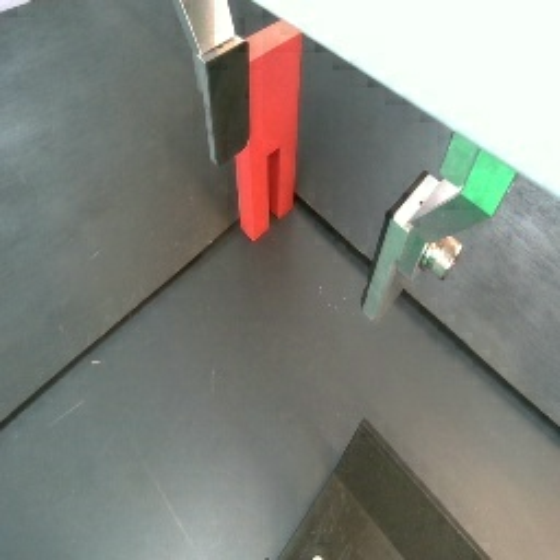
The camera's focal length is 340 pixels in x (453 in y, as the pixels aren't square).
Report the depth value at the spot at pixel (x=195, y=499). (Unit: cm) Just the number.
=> 25.9
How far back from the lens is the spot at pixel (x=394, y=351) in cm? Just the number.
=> 31.7
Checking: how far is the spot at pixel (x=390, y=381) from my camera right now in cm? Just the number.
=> 30.4
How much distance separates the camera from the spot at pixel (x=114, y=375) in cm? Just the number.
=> 30.6
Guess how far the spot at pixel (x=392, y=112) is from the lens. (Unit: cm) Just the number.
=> 34.6
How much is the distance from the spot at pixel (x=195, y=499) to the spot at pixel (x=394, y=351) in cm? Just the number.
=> 19.7
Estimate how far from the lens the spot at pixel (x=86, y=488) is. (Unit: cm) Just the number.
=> 26.2
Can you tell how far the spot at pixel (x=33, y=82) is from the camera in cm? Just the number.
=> 28.1
